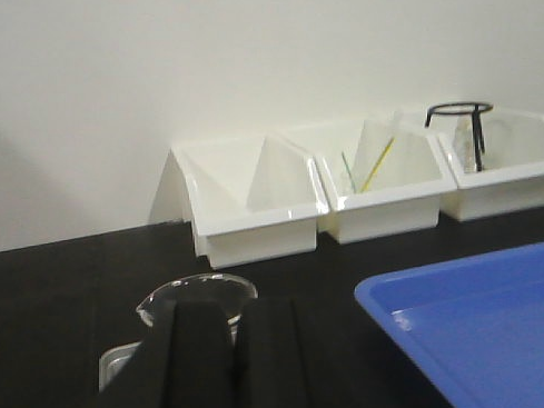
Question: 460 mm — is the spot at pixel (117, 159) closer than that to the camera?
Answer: no

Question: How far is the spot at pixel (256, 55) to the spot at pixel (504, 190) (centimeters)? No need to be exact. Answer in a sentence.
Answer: A string stretched from the spot at pixel (256, 55) to the spot at pixel (504, 190) would measure 38 cm.

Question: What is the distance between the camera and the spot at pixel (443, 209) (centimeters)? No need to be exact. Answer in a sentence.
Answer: From the viewpoint of this photo, the spot at pixel (443, 209) is 73 cm away.

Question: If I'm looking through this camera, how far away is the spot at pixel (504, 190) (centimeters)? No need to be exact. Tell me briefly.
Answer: The spot at pixel (504, 190) sits 70 cm from the camera.

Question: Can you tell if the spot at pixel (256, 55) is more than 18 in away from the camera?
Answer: yes

